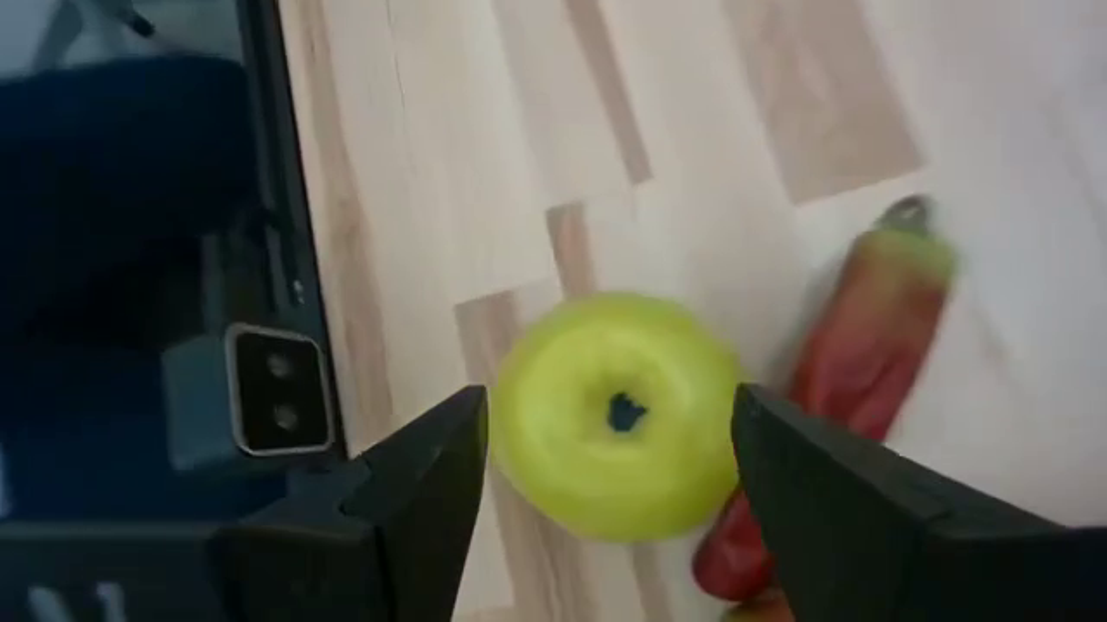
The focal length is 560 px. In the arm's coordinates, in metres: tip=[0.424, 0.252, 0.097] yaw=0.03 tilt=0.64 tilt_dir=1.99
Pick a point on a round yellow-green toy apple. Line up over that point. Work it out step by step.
Round yellow-green toy apple: pixel (613, 391)
Spot straight below the gripper: (642, 418)
Error right in the image: about -0.008 m
Error up in the image: about 0.007 m
Image right, in the arm's axes = (cos(yaw), sin(yaw)) = (cos(0.03), sin(0.03)) = (1.000, 0.030)
Image up, in the arm's axes = (-sin(yaw), cos(yaw)) = (-0.030, 1.000)
Move = error right * image right + error up * image up = -0.008 * (1.000, 0.030) + 0.007 * (-0.030, 1.000) = (-0.008, 0.007) m
New position = tip + move = (0.424, 0.252) + (-0.008, 0.007) = (0.416, 0.259) m
Length of the move = sqrt((-0.008)^2 + 0.007^2) = 0.011 m
Already lined up (within 0.02 m)? 0.011 < 0.02, so yes
